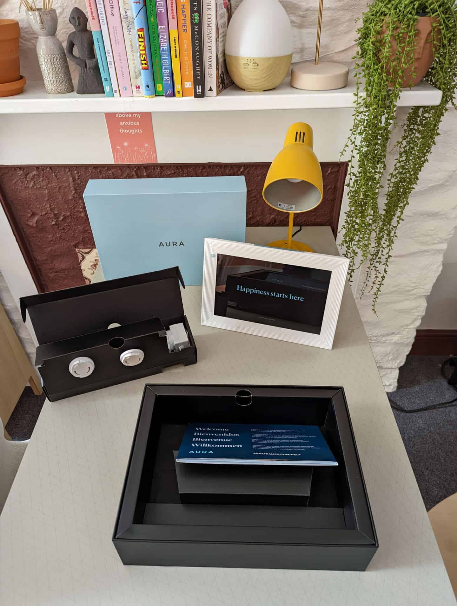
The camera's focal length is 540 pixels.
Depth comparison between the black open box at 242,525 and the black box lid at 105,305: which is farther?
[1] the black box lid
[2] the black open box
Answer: [1]
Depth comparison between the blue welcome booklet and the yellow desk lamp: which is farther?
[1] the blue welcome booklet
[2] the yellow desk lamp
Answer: [2]
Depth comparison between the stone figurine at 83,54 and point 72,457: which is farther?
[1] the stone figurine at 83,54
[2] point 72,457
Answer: [1]
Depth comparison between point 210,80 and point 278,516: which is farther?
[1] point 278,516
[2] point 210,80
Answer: [2]
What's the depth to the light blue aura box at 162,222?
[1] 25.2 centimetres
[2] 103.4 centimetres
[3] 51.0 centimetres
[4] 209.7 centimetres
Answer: [2]
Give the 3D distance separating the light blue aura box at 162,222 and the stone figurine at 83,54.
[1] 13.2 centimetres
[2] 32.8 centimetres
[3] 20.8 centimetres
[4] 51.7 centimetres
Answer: [2]
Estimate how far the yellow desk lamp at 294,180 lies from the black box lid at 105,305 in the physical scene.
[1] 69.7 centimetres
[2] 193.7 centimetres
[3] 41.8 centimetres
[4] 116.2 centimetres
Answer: [3]
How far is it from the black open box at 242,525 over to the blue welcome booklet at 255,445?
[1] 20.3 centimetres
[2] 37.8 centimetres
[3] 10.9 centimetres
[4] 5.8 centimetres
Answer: [3]
